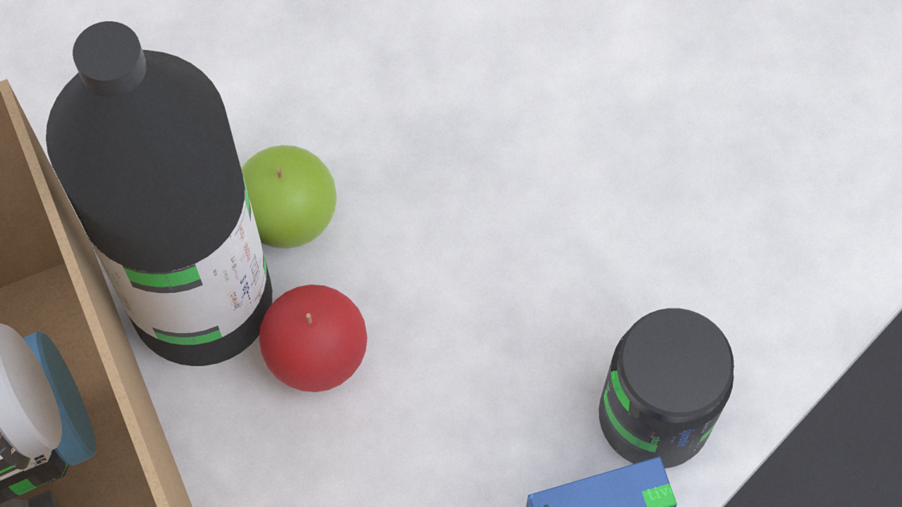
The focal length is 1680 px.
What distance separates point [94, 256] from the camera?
100.9 centimetres
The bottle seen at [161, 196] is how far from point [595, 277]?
33.4 centimetres
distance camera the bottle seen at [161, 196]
79.6 centimetres
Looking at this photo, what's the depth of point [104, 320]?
84.5 centimetres
